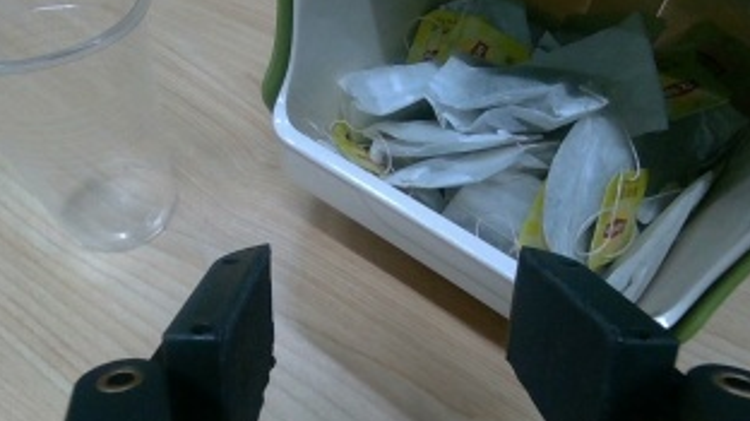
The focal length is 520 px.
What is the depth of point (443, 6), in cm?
20.8
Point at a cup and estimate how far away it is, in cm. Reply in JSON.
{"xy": [34, 39], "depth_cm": 18.3}
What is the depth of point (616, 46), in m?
0.170
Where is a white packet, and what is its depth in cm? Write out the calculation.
Pixel: (594, 157)
Endpoints: (551, 166), (602, 197)
Apparent span = sqrt((602 - 551)**2 + (197 - 166)**2) = 60 px
Actual span ~ 1.8 cm
Depth = focal length * actual span / apparent span = 520 * 1.8 / 60 = 15.6 cm
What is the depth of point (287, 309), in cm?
20.3
